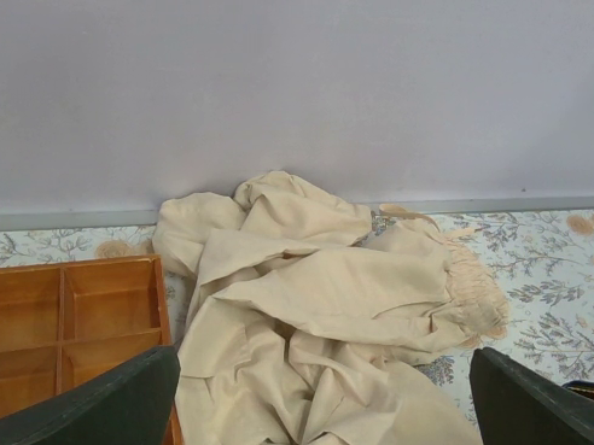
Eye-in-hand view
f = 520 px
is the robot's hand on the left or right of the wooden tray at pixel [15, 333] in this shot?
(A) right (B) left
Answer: A
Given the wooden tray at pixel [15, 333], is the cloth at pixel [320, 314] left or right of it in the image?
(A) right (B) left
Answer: A
